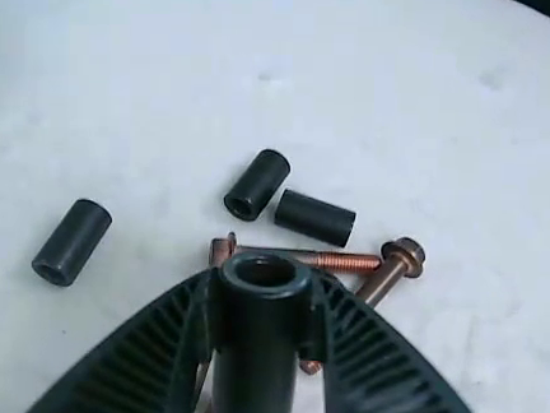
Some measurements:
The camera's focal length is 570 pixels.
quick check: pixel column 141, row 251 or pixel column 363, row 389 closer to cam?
Pixel column 363, row 389.

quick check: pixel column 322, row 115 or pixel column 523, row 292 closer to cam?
Pixel column 523, row 292.

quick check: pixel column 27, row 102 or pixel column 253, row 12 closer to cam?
Pixel column 27, row 102.

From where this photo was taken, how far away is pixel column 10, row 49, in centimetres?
32.5 cm.

